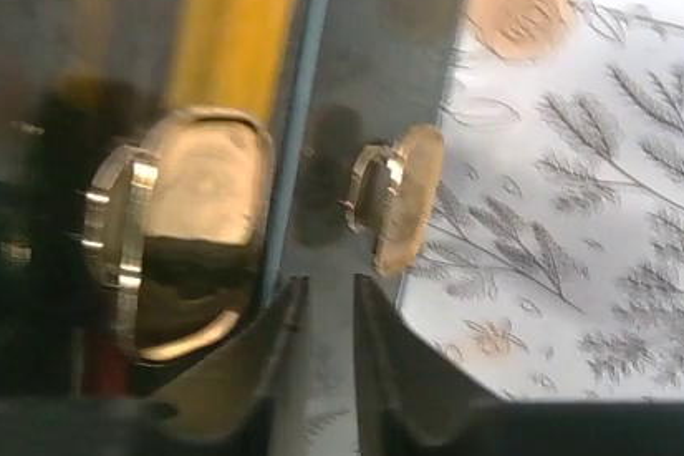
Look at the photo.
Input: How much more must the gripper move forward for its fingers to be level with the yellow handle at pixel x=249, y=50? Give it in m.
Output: 0.027 metres.
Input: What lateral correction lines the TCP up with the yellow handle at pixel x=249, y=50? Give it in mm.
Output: 16 millimetres to the left.
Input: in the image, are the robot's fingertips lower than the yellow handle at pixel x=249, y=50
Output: Yes.
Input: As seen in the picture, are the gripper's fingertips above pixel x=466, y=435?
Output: Yes.
